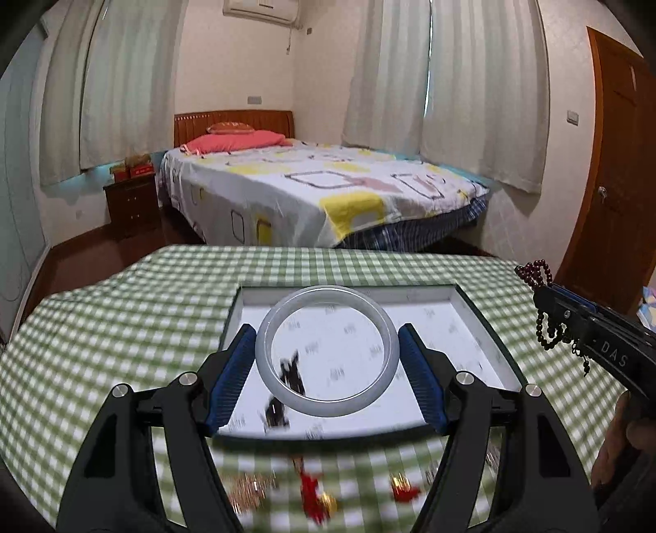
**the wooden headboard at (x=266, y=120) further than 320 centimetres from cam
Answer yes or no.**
No

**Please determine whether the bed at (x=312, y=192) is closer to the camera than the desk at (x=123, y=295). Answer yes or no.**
No

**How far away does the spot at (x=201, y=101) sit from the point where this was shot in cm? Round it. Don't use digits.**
One hundred eighty-two centimetres

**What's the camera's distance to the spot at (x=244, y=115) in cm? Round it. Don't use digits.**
Two hundred sixteen centimetres

